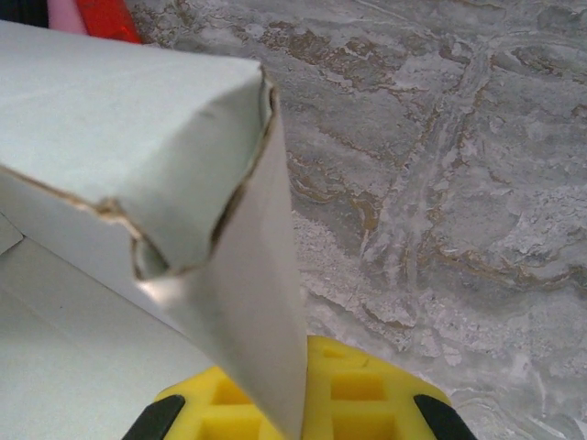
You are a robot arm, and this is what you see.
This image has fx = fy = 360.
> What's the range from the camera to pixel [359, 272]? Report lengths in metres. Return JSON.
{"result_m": 0.27}
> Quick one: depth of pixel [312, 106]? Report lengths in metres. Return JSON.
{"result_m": 0.29}
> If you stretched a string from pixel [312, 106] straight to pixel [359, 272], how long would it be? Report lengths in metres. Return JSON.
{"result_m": 0.14}
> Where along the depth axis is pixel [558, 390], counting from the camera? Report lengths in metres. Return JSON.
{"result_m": 0.25}
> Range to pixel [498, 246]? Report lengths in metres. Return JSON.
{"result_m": 0.26}
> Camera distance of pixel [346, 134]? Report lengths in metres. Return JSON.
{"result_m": 0.29}
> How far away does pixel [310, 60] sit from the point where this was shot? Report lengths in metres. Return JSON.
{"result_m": 0.30}
